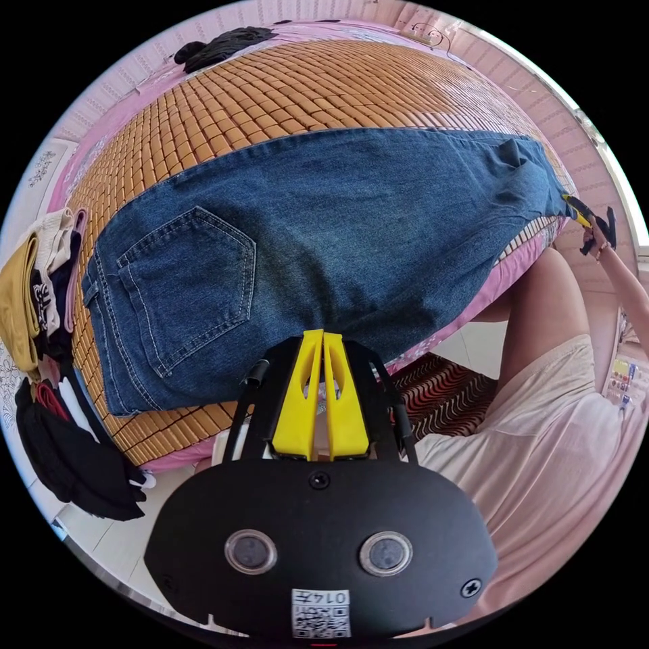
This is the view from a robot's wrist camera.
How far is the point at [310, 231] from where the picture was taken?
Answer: 16.2cm or so.
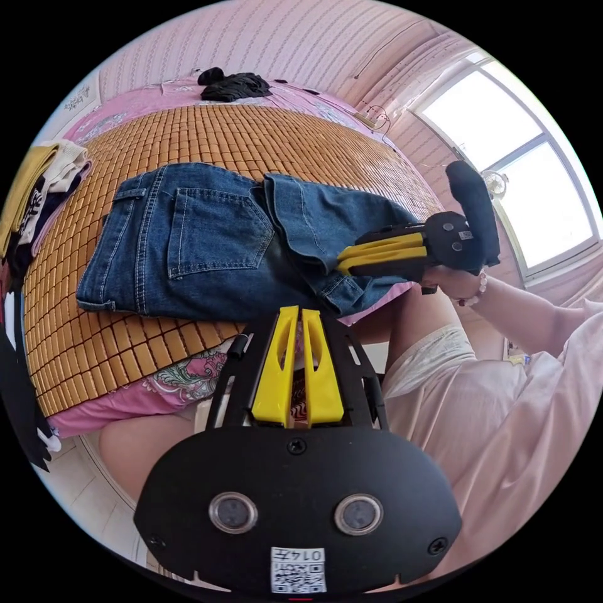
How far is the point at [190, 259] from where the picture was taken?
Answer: 19.3cm or so.
